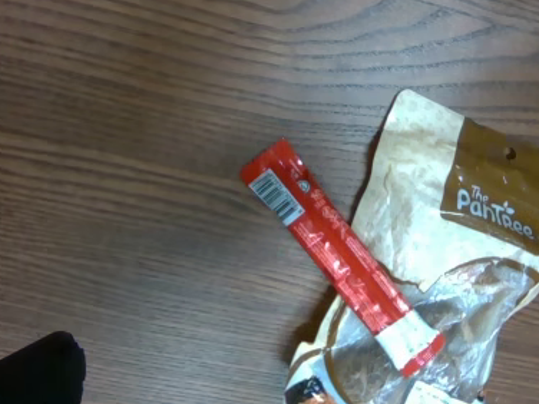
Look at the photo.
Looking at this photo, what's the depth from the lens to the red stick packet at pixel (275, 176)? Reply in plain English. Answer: From the look of it, the red stick packet is 0.270 m from the camera.
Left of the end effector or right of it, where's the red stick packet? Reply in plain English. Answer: To line up with the red stick packet, the gripper must shift left.
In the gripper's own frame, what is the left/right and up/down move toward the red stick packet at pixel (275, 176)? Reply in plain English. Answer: The in-plane displacement from the gripper axis to the red stick packet at pixel (275, 176) amounts to 0.028 m left and 0.037 m down.
